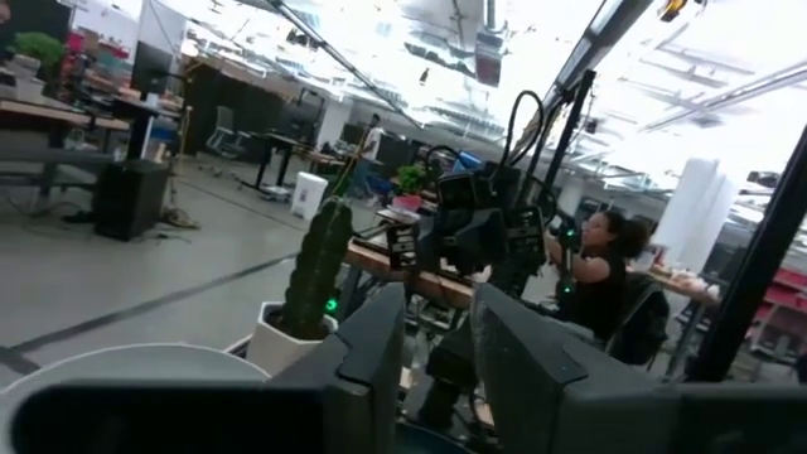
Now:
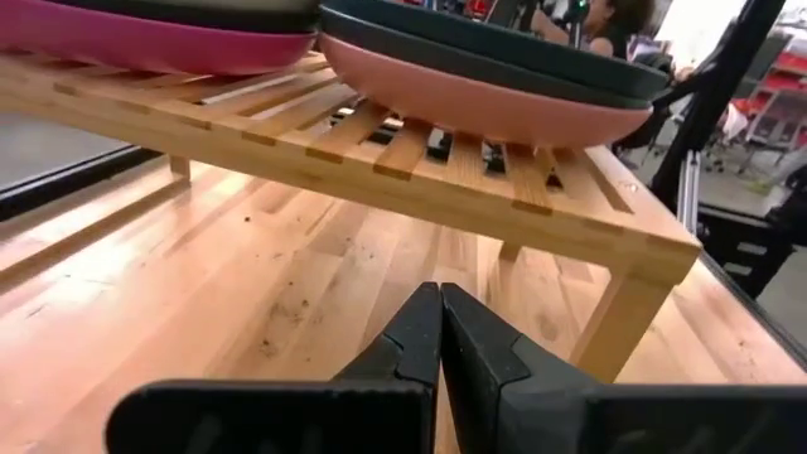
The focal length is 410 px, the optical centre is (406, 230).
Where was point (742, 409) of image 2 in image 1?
on the gripper
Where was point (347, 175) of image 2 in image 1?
out of view
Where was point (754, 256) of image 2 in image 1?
out of view
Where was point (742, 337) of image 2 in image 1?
out of view
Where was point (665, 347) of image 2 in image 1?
out of view
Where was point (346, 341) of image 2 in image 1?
out of view
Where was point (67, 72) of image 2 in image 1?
out of view
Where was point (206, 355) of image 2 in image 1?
out of view
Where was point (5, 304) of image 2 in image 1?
out of view
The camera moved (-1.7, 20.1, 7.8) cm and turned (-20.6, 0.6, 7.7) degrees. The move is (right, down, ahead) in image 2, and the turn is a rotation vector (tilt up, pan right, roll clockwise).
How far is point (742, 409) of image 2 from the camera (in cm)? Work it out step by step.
Same point in image 1: it moves with the camera, so can't triangulate
Estimated depth: about 3.5 cm
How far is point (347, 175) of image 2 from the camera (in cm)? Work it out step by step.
Same point in image 1: out of view, so can't triangulate
Estimated depth: about 16.8 cm
